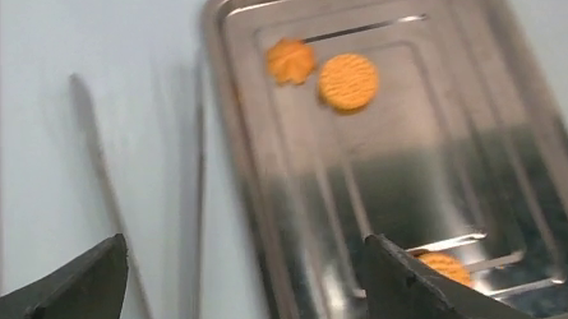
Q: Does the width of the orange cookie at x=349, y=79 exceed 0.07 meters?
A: No
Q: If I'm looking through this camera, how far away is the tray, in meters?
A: 0.389 meters
